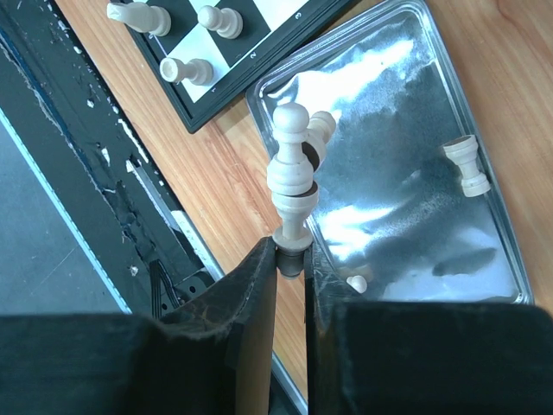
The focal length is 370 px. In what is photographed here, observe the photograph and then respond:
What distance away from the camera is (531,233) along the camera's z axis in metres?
0.20

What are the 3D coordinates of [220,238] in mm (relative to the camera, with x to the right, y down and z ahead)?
(-43, 24, 296)

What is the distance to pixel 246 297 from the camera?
90 mm

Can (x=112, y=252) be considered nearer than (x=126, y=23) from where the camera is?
No

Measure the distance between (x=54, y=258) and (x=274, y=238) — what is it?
34.4 cm

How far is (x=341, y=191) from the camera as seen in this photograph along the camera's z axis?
24.0 centimetres

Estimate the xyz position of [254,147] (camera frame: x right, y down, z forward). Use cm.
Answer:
(-1.5, -4.2, 26.3)

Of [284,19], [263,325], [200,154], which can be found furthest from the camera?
[200,154]

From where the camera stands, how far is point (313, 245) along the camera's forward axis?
0.452 feet

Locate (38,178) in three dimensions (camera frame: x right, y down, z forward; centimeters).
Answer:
(-22.8, -2.8, 37.4)

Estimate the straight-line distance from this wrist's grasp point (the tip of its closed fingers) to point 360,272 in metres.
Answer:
0.11

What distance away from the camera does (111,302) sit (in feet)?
1.22

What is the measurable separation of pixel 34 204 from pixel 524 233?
1.395ft

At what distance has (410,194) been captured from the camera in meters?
0.22

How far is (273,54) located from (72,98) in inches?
8.18

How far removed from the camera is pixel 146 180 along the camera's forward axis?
1.043 feet

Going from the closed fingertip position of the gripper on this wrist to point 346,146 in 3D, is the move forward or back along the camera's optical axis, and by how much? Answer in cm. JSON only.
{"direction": "forward", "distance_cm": 8.1}

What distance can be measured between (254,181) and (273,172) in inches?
5.86

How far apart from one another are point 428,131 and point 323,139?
0.10 metres

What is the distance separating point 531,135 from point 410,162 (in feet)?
0.21

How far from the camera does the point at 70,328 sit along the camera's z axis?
0.04m

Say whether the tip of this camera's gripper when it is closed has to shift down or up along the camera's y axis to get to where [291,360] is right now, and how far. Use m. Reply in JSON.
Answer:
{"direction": "down", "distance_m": 0.104}

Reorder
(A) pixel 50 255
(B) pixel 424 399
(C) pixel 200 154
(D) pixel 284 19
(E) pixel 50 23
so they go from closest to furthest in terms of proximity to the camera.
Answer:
(B) pixel 424 399
(D) pixel 284 19
(C) pixel 200 154
(E) pixel 50 23
(A) pixel 50 255

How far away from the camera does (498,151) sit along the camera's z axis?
0.639 ft

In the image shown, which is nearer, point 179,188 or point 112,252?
point 179,188

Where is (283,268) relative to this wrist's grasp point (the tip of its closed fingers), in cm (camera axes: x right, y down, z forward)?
(-0.3, 0.6, -0.9)

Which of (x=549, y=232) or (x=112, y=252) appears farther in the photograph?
(x=112, y=252)
